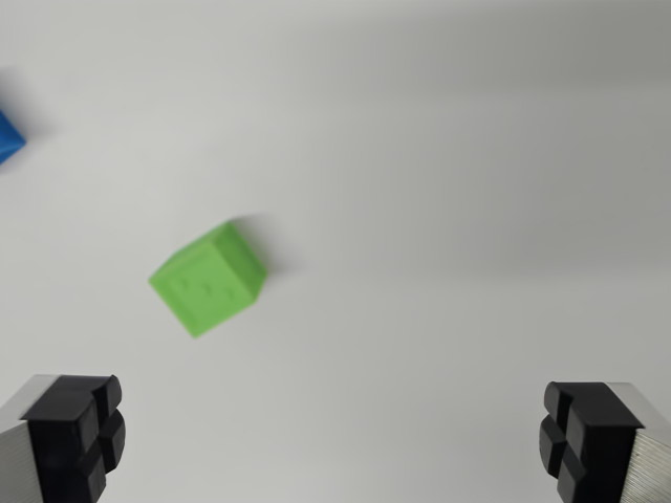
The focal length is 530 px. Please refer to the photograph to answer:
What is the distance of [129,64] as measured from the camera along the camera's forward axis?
36.9cm

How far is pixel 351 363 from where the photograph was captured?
1.443 feet

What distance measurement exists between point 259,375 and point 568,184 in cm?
28.6

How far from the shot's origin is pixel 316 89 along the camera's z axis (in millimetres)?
371

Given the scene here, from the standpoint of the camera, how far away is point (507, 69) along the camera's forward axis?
1.199ft

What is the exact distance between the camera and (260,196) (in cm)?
39.7

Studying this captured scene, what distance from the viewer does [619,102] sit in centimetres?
37.1

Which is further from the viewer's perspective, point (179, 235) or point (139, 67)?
point (179, 235)

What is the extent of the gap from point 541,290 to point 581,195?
0.258 ft

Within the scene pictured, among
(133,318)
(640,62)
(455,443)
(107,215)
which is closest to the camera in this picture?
(640,62)

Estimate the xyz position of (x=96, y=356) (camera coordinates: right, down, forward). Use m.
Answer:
(-0.204, 0.086, 0.442)

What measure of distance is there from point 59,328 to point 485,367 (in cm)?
35.0

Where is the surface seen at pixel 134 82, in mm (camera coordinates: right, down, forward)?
(-146, -119, 373)

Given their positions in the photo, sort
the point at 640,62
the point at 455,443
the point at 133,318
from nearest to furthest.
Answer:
1. the point at 640,62
2. the point at 133,318
3. the point at 455,443

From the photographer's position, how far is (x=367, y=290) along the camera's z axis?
419 millimetres

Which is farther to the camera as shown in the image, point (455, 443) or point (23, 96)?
point (455, 443)

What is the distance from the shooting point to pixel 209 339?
1.428ft

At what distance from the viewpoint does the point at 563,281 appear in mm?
414

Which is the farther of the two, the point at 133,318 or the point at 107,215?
the point at 133,318

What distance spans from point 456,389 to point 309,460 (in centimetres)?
14.5

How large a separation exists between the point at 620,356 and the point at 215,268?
32.9 cm

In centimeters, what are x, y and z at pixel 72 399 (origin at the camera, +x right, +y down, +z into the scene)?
(-4.8, 2.6, 9.6)

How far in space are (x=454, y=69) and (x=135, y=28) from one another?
218 mm
